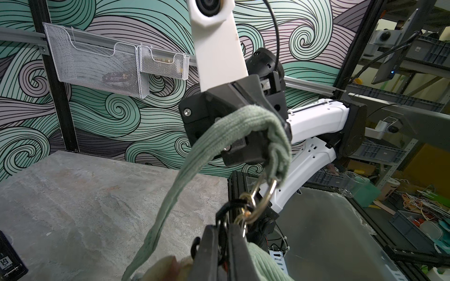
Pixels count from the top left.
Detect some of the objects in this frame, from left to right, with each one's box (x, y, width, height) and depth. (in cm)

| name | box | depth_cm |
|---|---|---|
| white wire mesh basket | [44, 23, 105, 76] | 50.2 |
| white wire mesh basket | [139, 45, 51, 35] | 48.4 |

